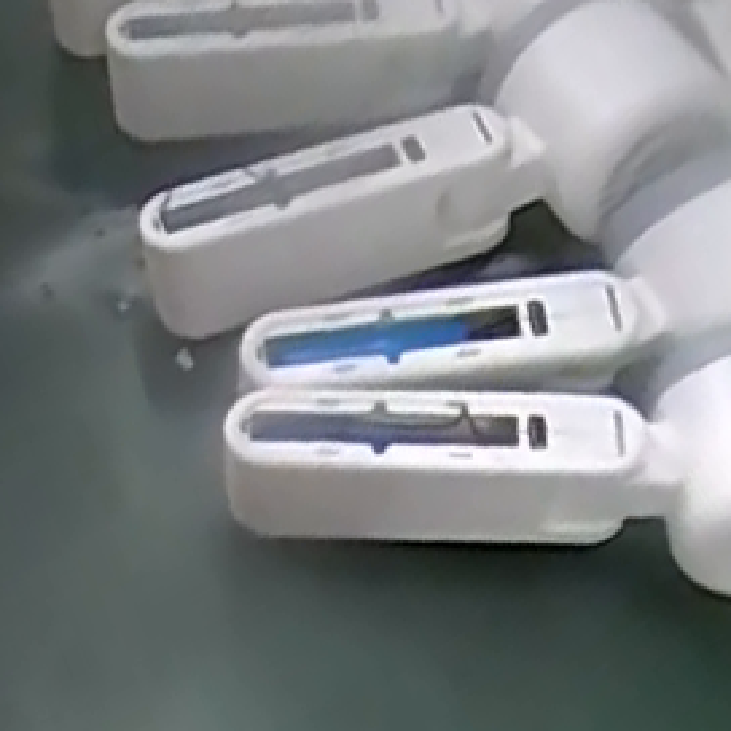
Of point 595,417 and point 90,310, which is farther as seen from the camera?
point 90,310

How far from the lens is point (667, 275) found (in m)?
0.430

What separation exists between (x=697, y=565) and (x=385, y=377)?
0.091 m

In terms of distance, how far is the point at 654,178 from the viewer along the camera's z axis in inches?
17.16

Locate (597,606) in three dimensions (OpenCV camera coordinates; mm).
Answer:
(60, 63, 420)

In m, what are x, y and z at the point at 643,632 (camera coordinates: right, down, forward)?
(0.072, 0.069, 0.417)

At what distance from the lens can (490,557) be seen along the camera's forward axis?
421 millimetres

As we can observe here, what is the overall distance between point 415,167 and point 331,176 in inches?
0.87

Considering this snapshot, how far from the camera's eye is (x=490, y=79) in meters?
0.453

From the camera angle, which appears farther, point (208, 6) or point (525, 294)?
point (208, 6)

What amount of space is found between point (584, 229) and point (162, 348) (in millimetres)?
121

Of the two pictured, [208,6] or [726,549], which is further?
[208,6]

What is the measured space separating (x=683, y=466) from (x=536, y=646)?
60 mm

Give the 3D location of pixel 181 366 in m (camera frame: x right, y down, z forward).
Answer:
(-0.051, 0.000, 0.441)

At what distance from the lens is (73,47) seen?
1.588ft

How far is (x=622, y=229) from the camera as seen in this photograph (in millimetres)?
434

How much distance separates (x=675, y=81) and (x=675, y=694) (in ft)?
0.534

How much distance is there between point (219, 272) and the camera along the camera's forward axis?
1.405ft

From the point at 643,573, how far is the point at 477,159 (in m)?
0.117

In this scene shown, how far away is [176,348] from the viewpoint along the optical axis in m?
0.441

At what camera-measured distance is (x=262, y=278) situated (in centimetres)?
43.5
